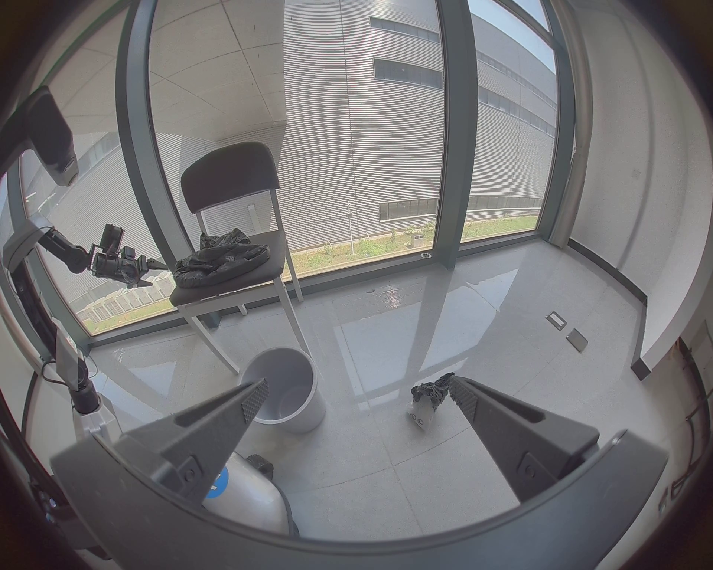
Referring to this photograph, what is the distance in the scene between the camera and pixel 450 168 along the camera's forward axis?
3.010ft

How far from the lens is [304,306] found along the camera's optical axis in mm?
1024

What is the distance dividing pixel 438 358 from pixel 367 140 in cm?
104.5

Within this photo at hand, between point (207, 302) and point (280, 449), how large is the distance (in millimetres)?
522

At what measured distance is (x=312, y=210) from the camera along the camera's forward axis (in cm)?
92.5

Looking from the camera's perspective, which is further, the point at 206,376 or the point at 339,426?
the point at 206,376

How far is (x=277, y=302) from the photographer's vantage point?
1.05 m

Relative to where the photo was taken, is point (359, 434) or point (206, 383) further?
point (206, 383)

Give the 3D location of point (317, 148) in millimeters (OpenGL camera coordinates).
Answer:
(-171, 626, -758)

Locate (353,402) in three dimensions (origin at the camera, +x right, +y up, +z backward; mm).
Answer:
(-4, -417, -614)

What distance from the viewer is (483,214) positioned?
126.6cm

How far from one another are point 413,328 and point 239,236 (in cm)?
81.6

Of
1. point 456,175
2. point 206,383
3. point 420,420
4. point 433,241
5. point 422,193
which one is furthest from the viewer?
point 433,241

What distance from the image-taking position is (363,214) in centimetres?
101.6

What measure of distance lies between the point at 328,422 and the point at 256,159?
978 mm

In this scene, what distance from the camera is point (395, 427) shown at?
0.53 m

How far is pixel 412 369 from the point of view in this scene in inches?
27.48

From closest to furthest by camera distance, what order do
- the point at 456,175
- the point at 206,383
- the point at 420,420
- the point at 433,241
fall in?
the point at 420,420, the point at 206,383, the point at 456,175, the point at 433,241

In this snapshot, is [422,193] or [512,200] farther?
[512,200]

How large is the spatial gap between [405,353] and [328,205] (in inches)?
31.20

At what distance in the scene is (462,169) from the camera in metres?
0.84

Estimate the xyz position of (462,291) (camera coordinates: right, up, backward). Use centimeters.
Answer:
(62.8, -3.8, -102.7)

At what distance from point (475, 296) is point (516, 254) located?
0.84 meters
